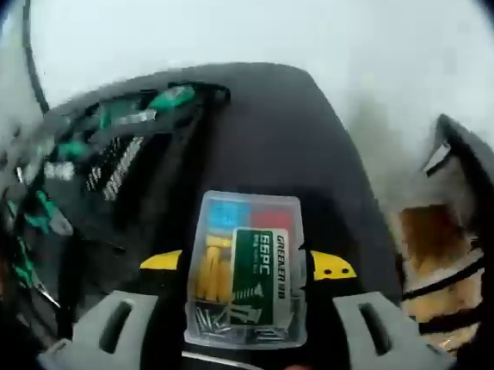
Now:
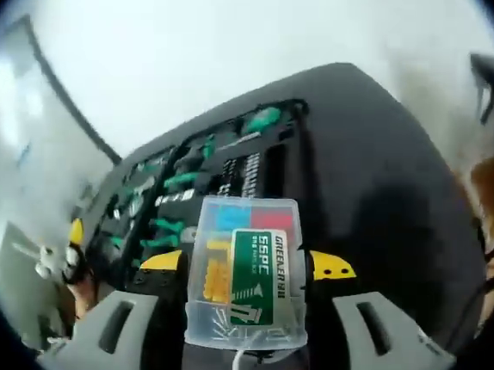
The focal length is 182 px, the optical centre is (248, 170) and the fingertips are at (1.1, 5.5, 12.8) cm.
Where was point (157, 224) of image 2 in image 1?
[40, 198]
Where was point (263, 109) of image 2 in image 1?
[179, 87]
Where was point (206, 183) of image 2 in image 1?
[85, 160]
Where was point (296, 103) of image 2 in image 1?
[218, 90]
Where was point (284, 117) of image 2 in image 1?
[194, 102]
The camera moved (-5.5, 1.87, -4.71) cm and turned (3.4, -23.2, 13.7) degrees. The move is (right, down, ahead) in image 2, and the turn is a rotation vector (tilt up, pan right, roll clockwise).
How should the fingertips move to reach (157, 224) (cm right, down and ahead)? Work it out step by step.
In image 1: (40, 198)
Lens distortion: too large to triangulate
Estimated depth ≈ 25.6 cm
Right of the camera ≈ -14.5 cm
Down from the camera ≈ 8.6 cm
Offset = (right, down, depth) - fingertips = (-14.5, 8.6, 25.6) - (1.1, 5.5, 12.8) = (-15.6, 3.1, 12.8) cm
Between the fingers? no
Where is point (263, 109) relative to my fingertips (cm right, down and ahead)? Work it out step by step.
In image 1: (179, 87)
Lens distortion: too large to triangulate
Estimated depth ≈ 32.8 cm
Right of the camera ≈ 2.8 cm
Down from the camera ≈ -11.4 cm
Offset = (right, down, depth) - fingertips = (2.8, -11.4, 32.8) - (1.1, 5.5, 12.8) = (1.7, -16.9, 20.0) cm
Between the fingers? no
